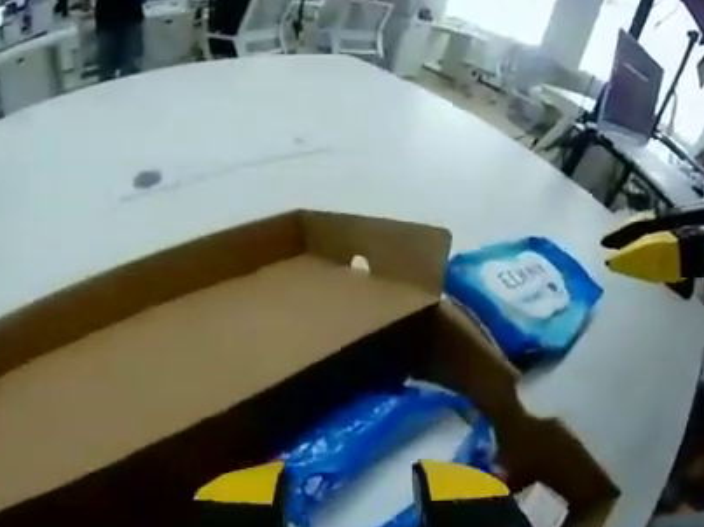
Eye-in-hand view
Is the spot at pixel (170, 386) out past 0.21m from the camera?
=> no
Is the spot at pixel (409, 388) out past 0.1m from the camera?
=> yes
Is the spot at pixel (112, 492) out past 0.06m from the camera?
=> yes
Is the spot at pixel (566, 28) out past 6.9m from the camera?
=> no
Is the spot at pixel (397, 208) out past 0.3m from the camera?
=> yes
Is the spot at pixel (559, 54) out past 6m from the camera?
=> no
